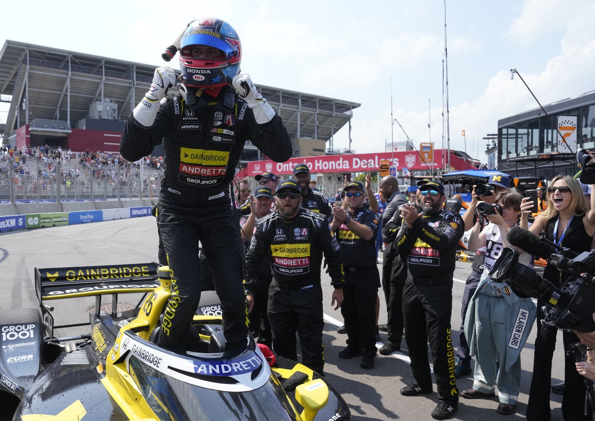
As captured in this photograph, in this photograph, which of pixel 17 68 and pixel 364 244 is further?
pixel 17 68

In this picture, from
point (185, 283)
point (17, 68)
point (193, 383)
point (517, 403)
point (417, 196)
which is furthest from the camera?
point (17, 68)

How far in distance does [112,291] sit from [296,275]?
67.2 inches

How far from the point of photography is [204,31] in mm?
2730

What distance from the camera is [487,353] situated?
13.1ft

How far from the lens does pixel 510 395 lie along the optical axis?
12.4 feet

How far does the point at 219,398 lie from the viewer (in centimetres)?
222

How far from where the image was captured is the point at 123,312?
14.0ft

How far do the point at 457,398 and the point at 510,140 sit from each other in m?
14.3

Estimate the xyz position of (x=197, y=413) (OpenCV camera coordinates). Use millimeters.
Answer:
(-486, 989, 2176)

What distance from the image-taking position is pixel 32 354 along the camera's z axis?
11.7 feet

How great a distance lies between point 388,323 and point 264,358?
3.06 m

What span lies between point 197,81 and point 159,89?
0.28 m

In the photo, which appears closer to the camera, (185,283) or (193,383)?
(193,383)

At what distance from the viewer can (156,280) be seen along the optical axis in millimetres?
4602

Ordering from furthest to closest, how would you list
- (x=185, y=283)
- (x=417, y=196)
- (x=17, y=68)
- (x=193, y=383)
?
(x=17, y=68), (x=417, y=196), (x=185, y=283), (x=193, y=383)

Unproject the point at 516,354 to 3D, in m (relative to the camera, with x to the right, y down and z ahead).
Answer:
(1.86, 1.22, 3.79)

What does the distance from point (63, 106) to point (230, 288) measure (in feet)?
171

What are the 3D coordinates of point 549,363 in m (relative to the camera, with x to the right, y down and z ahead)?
(1.98, 1.20, 3.51)

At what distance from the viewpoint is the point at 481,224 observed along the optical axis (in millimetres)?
5812

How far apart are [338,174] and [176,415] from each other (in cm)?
2995

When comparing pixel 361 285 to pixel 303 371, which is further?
pixel 361 285

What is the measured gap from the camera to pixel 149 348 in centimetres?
245
